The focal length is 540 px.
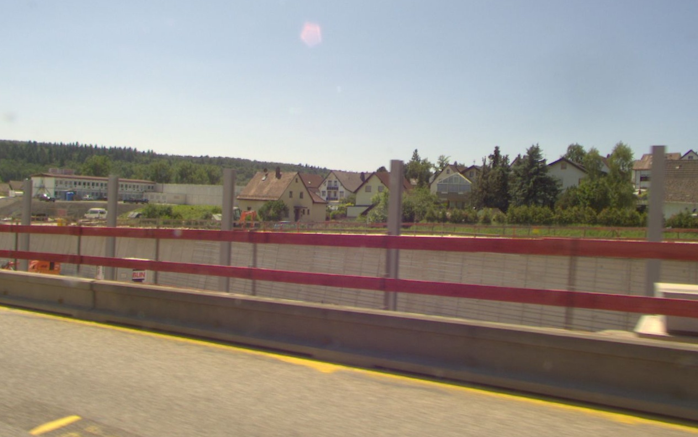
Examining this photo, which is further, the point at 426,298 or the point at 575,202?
the point at 575,202

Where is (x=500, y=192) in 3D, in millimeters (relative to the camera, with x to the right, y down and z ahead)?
(21288, -3594, 76299)

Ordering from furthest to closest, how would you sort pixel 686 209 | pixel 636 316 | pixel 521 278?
pixel 686 209, pixel 521 278, pixel 636 316

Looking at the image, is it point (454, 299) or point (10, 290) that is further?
point (454, 299)

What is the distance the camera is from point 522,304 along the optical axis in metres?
31.0

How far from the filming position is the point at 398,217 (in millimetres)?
11848

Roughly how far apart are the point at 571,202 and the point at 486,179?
15.4 meters

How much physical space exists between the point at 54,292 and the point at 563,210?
63.4 meters

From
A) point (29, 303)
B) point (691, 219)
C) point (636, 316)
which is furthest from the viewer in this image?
point (691, 219)

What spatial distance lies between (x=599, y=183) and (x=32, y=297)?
64208mm

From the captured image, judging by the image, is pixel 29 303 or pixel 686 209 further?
pixel 686 209

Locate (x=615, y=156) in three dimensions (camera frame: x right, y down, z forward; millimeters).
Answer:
(32609, -7254, 66202)

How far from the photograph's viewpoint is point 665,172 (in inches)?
359

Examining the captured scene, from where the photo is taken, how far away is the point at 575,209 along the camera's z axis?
5143 cm

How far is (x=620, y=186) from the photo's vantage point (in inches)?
2562

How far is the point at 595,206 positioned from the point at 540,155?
12746 millimetres

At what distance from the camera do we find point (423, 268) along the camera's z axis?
34560mm

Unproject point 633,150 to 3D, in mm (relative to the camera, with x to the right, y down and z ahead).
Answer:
(34459, -7930, 65746)

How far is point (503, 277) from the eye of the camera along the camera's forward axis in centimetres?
3182

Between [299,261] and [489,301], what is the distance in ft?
46.5

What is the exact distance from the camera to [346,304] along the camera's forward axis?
36910 mm

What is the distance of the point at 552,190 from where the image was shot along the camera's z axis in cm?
7082

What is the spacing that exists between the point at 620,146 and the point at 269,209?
4627 centimetres
